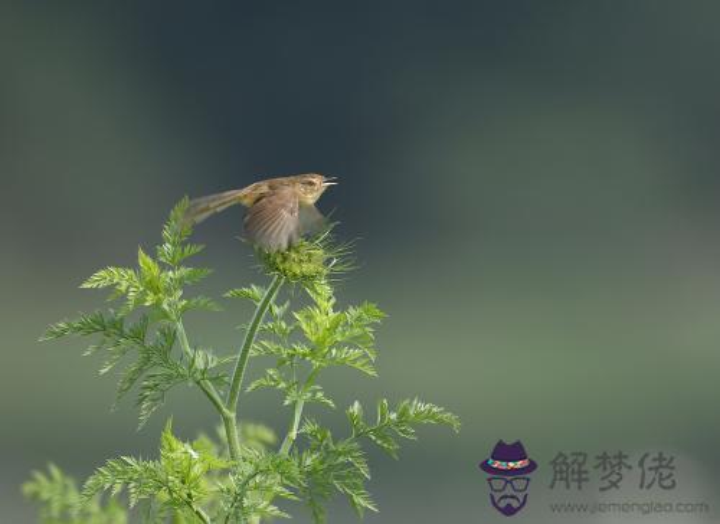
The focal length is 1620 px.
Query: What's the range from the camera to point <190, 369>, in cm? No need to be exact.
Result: 119 centimetres
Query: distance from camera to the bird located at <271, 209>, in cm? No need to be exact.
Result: 130 centimetres
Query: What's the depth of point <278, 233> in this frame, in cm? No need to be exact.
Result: 125 centimetres
